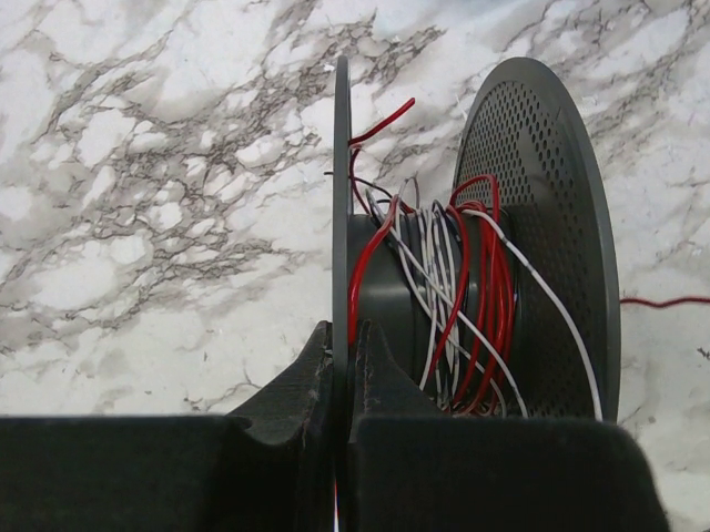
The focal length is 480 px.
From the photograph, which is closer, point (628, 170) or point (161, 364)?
point (628, 170)

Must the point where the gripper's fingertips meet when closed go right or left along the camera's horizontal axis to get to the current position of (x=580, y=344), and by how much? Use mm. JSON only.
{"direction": "right", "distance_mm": 60}

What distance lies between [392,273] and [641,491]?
13.7cm

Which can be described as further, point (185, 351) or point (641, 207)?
point (185, 351)

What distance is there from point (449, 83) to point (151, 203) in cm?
25.3

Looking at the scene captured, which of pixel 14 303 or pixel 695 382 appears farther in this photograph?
pixel 14 303

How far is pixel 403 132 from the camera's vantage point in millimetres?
354

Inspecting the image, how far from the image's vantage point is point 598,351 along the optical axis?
0.12m

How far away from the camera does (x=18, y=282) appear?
417mm

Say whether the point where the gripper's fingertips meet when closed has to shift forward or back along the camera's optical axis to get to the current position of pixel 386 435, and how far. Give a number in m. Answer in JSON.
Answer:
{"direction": "back", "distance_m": 0.116}

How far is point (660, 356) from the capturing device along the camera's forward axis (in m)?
0.30

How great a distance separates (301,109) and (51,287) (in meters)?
0.26

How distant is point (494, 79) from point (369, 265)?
0.09 meters

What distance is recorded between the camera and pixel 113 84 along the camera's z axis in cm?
41.9

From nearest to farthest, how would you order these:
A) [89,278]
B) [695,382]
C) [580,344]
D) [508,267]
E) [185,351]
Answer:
1. [580,344]
2. [508,267]
3. [695,382]
4. [185,351]
5. [89,278]

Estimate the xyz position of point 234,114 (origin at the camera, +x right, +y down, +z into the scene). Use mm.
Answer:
(-96, -121, 388)

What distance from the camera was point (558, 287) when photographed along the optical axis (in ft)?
0.44

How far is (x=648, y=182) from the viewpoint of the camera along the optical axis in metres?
0.31

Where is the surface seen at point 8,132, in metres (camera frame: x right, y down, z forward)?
(-0.309, -0.119, 0.440)

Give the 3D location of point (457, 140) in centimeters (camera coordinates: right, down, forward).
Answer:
(7.4, -9.1, 34.4)

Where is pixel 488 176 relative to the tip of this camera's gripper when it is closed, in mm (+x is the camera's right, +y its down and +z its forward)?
(53, -55, 34)

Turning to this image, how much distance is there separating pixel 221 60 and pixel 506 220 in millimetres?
320

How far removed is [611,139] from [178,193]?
0.33 meters

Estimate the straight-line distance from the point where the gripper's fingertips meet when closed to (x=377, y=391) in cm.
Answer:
6.0

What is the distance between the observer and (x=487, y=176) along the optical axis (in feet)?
0.61

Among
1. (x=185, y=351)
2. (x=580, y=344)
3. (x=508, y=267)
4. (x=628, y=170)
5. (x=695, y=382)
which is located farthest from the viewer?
(x=185, y=351)

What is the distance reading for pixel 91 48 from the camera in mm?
430
